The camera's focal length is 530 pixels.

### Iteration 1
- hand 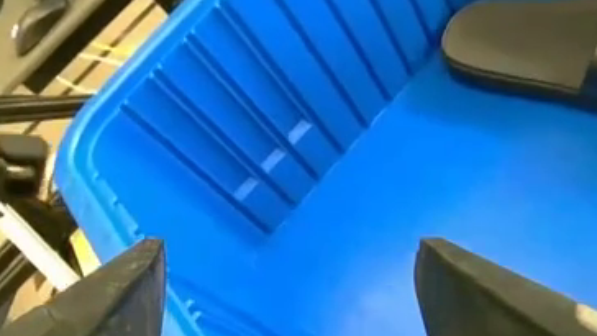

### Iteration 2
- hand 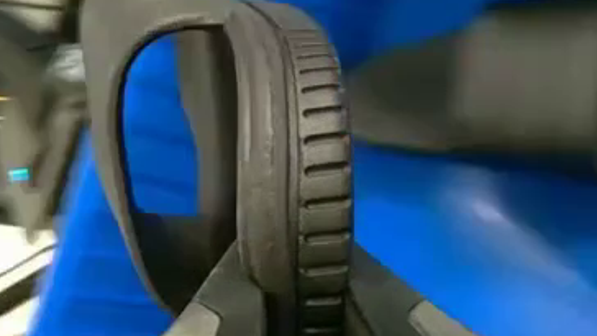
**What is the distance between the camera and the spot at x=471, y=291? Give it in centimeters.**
34.6

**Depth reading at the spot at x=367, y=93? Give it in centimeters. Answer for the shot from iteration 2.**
41.5

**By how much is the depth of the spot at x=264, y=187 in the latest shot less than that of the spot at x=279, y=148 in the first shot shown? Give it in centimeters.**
35.6

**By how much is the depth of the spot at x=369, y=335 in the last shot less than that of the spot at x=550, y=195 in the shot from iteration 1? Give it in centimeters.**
30.5

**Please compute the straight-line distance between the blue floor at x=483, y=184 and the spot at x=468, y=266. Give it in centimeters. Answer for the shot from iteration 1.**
33.0

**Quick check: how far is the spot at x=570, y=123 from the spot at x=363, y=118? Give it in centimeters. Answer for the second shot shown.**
16.4

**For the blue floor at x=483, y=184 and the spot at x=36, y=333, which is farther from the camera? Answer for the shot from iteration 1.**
blue floor at x=483, y=184

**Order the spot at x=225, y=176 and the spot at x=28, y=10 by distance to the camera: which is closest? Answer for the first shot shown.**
spot at x=225, y=176

